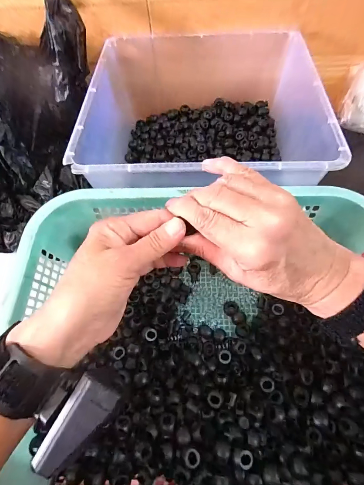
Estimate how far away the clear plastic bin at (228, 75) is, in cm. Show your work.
Endpoints: (64, 159), (351, 153)
Actual size ≈ 42.6 cm
Size in pixels = √((351 - 64)² + (159 - 153)²) = 287 px
Focal length ≈ 280 px
Distance from the camera = focal length · actual size / size in pixels = 280 · 42.6 / 287 = 41.6 cm
